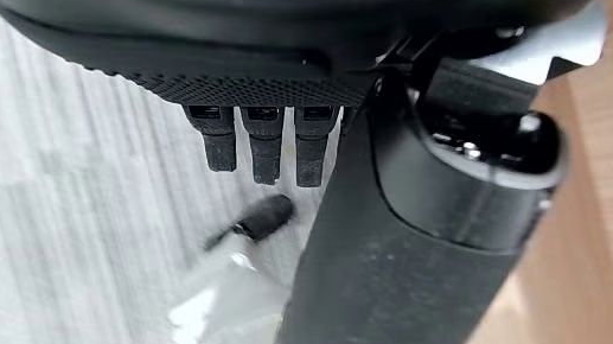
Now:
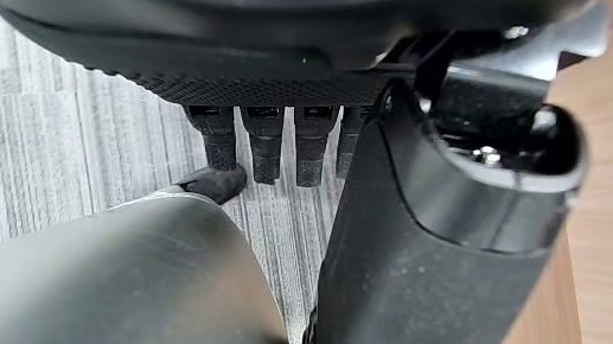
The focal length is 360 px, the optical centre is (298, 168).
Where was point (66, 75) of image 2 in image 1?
[136, 141]
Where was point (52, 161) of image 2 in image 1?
[135, 215]
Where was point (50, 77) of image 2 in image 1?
[123, 145]
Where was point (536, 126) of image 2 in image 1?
on the gripper
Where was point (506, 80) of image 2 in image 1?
moved
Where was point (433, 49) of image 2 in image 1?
on the gripper
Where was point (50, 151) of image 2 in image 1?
[132, 207]
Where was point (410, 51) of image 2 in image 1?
on the gripper
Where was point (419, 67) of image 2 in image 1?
on the gripper
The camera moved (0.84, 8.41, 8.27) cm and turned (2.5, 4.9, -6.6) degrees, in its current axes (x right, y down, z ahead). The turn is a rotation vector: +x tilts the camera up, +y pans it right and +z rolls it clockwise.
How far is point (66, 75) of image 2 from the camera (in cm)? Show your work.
In image 1: (136, 141)
Lens distortion: small
With the camera's turn undone = (136, 141) rotated by (-2.5, -4.9, 6.6) degrees = (102, 135)
Shift in y = 135 − 75 = 60 px
Pixels from centre = 135 − 168 = -33 px
Depth = (focal length × move down − pixels from centre × move ahead) ÷ shift = (360 × 8.41 − (-33) × 8.27) ÷ 60 = (3027.6 − (-272.91)) ÷ 60 = 3300.51 ÷ 60 = 55.0 cm
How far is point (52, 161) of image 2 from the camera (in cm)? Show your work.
In image 1: (135, 215)
Lens distortion: small
With the camera's turn undone = (135, 215) rotated by (-2.5, -4.9, 6.6) degrees = (90, 212)
Shift in y = 212 − 161 = 51 px
Pixels from centre = 212 − 168 = 44 px
Depth = (focal length × move down − pixels from centre × move ahead) ÷ shift = (360 × 8.41 − 44 × 8.27) ÷ 51 = (3027.6 − 363.88) ÷ 51 = 2663.72 ÷ 51 = 52.2 cm
